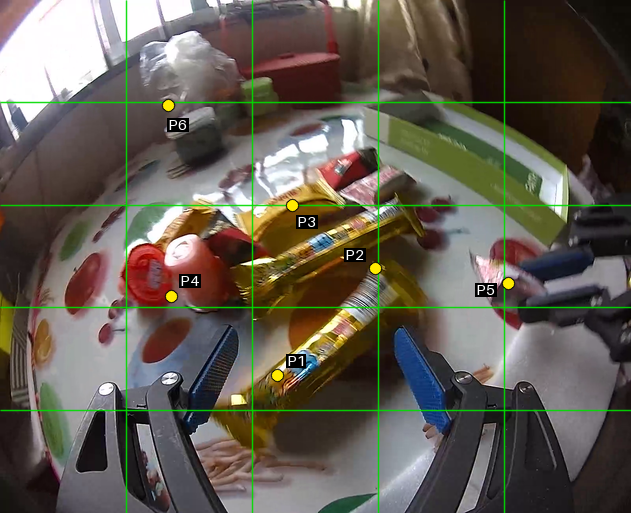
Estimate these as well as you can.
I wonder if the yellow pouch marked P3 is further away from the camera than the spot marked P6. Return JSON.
{"result": false}

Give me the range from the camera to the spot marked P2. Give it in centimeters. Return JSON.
{"result_cm": 13.7}

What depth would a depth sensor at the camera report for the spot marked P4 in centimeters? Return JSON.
{"result_cm": 16.5}

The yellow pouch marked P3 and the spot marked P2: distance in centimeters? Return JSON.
{"result_cm": 7.7}

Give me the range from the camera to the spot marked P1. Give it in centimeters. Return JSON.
{"result_cm": 11.0}

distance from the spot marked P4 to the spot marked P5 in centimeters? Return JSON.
{"result_cm": 22.0}

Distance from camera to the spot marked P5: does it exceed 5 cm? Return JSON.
{"result": true}

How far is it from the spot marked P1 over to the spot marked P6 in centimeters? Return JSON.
{"result_cm": 43.6}

